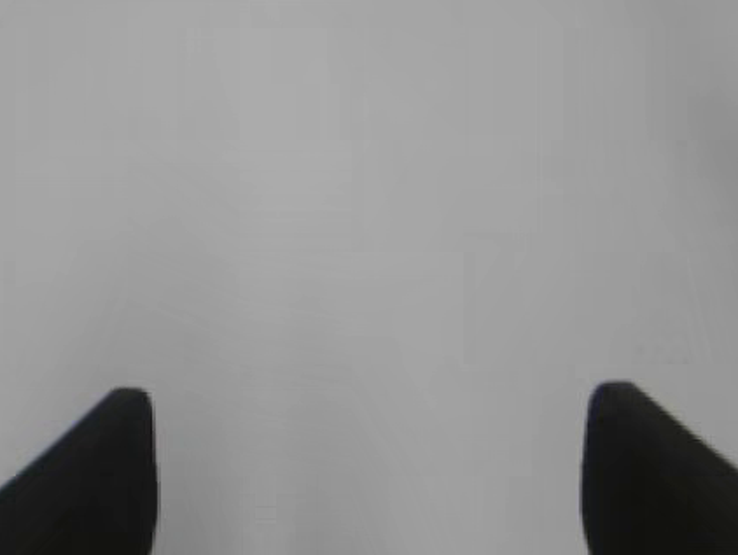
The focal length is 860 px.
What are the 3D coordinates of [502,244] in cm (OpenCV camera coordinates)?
(6.7, -1.7, 43.4)

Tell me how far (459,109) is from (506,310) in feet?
0.462

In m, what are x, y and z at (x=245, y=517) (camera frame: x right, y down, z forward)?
(-0.048, 0.092, 0.345)

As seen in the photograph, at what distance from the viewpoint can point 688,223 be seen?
448mm

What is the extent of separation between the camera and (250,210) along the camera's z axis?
439 mm

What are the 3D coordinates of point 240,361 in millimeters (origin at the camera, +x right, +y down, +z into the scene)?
(-57, 37, 386)

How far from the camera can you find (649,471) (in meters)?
0.100

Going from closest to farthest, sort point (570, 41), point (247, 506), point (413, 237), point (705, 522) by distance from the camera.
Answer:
1. point (705, 522)
2. point (247, 506)
3. point (413, 237)
4. point (570, 41)

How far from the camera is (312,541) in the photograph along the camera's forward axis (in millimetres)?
340

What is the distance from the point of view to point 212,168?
0.455 metres

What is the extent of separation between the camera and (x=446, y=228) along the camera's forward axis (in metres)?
0.438

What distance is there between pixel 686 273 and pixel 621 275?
32 millimetres

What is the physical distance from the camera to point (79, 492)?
3.67 inches

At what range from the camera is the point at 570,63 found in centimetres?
52.2

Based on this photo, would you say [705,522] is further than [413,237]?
No

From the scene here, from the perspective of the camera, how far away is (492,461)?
364 mm

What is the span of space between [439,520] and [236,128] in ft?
0.786

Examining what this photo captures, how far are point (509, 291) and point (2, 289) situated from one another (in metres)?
0.238

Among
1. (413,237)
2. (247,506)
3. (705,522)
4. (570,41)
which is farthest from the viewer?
(570,41)

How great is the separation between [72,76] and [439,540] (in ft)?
1.089

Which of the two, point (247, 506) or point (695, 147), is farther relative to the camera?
point (695, 147)

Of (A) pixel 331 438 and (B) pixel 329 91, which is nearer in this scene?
(A) pixel 331 438

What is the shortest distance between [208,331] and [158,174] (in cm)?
10.4
